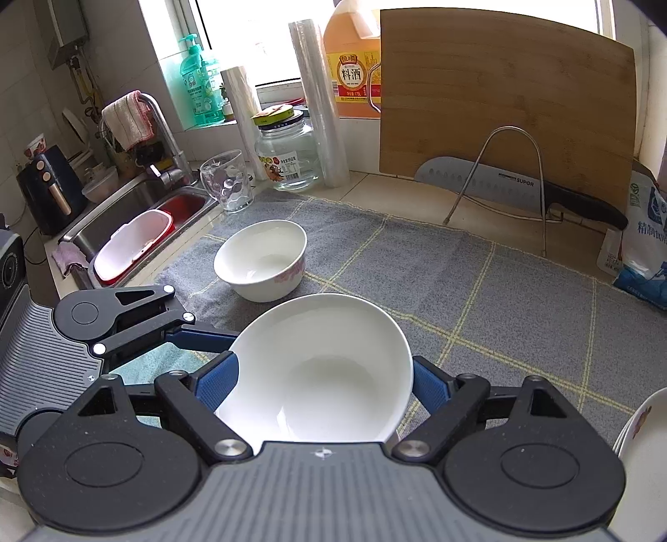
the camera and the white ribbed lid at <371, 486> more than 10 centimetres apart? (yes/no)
not in frame
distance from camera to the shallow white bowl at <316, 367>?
16.3 centimetres
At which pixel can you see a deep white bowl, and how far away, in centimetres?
<260, 260>, 39.3 centimetres
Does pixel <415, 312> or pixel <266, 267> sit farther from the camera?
pixel <266, 267>
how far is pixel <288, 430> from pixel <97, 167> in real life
140.8 centimetres
